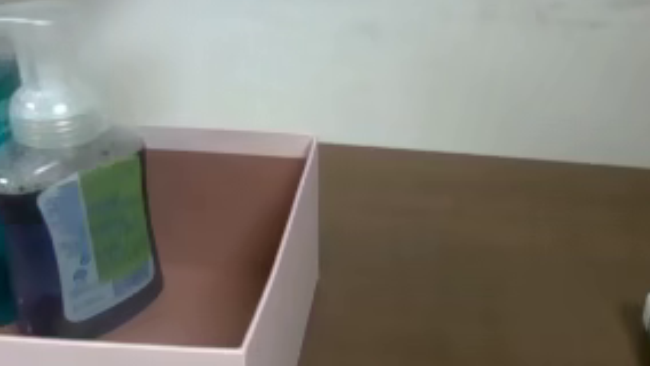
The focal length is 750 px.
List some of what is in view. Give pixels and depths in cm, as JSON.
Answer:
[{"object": "blue soap bottle", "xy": [74, 223], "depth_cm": 34.9}]

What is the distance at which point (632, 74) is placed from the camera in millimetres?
573

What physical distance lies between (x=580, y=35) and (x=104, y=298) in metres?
0.399

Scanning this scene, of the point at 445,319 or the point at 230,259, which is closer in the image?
the point at 445,319

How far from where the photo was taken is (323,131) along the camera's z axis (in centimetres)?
64.3

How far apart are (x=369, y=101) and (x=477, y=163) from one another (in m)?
0.103

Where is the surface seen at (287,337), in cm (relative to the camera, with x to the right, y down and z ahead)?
(-1.7, 7.2, 34.3)

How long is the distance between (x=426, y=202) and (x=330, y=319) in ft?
0.526

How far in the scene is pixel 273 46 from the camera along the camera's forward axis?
0.618 m

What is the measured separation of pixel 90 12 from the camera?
63.6cm

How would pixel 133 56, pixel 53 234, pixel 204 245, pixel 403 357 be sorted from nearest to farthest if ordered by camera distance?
pixel 53 234 → pixel 403 357 → pixel 204 245 → pixel 133 56

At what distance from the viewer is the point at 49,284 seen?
14.16 inches

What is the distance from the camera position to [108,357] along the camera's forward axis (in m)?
0.241

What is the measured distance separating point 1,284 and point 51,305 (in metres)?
0.038

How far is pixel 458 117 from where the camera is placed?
615 millimetres

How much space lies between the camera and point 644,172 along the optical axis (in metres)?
0.591

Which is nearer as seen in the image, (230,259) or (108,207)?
(108,207)

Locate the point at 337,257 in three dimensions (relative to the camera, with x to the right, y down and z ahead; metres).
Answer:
(0.009, 0.048, 0.474)
